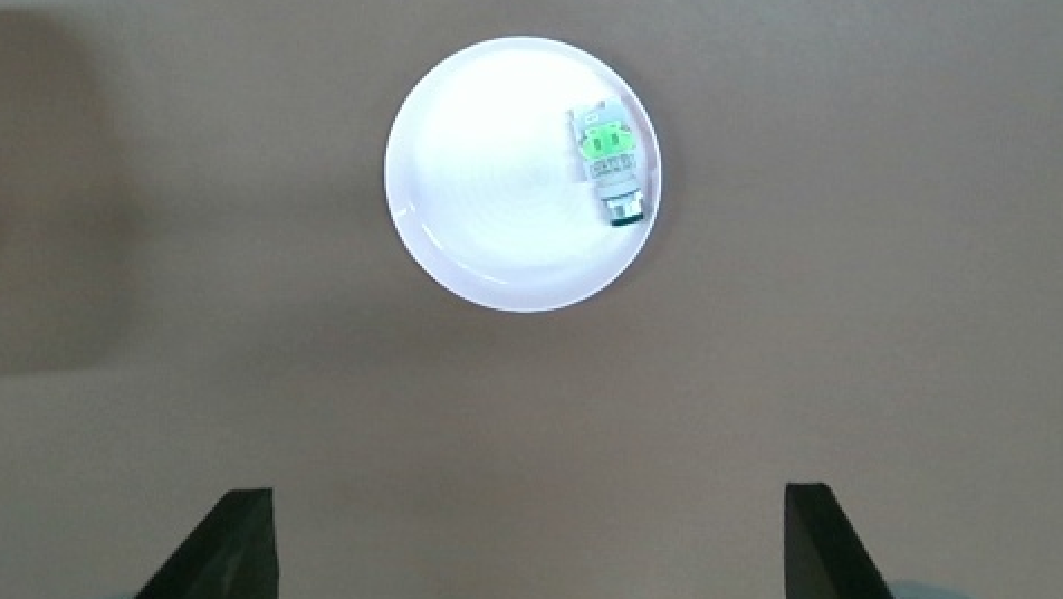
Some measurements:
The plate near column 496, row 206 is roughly 18 centimetres across.
